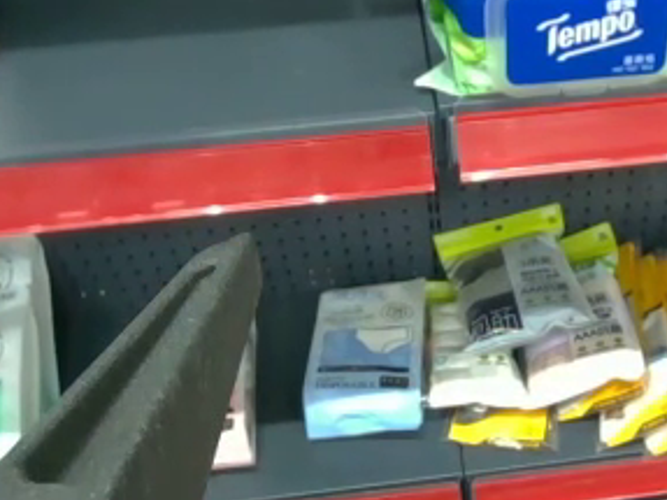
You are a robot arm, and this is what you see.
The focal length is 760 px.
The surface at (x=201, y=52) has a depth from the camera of 22.0 inches.
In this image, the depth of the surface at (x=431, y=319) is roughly 33.3 inches.
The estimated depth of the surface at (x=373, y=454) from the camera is 30.0 inches.
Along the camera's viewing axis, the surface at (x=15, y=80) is 22.1 inches out.
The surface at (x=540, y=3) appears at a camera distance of 16.0 inches.
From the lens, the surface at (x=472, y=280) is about 32.7 inches away.
